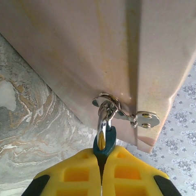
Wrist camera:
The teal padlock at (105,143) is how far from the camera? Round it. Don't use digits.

eight centimetres

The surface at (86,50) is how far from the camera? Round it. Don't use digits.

six centimetres

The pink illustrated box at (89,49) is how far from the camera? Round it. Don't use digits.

six centimetres

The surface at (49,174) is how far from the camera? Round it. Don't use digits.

six centimetres

